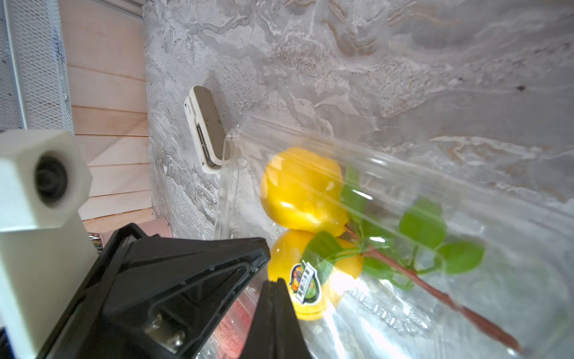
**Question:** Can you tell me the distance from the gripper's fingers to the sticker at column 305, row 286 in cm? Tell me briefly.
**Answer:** About 2.6 centimeters.

